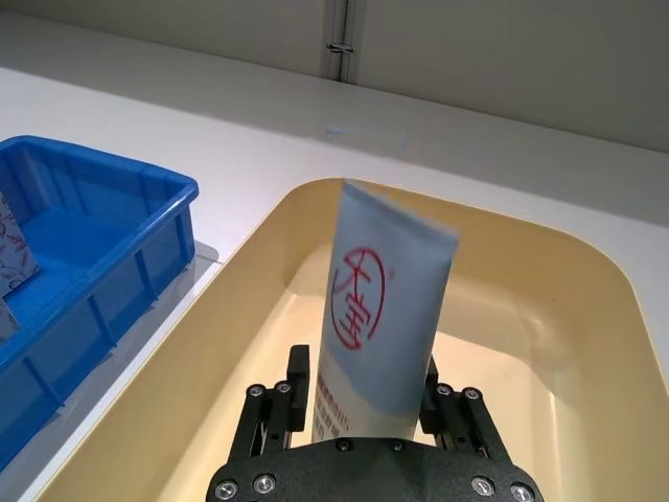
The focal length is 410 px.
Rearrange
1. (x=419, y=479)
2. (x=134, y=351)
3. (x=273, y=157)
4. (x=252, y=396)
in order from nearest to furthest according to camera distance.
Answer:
(x=419, y=479)
(x=252, y=396)
(x=134, y=351)
(x=273, y=157)

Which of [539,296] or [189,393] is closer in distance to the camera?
[189,393]

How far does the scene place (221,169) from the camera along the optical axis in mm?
488

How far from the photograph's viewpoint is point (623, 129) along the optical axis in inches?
24.54

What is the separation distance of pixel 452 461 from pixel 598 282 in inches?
9.67

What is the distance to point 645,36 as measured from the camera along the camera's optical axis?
21.20 inches

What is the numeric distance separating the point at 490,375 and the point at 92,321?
27.1 cm

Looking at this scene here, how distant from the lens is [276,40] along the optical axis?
698mm

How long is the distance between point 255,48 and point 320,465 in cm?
75.7

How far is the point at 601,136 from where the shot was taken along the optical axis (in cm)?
63.9

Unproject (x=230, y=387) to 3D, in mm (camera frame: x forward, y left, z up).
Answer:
(238, 61, -78)

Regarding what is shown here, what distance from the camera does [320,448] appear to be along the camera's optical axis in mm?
104

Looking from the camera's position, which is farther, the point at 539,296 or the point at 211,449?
the point at 539,296

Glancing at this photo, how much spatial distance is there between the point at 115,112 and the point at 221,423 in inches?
20.21

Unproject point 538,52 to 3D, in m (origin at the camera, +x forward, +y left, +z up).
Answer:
(0.589, -0.294, 0.292)

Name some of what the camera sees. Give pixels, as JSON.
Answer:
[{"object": "tube", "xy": [381, 302]}]

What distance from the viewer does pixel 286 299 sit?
0.304 m

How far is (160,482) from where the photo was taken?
196 mm
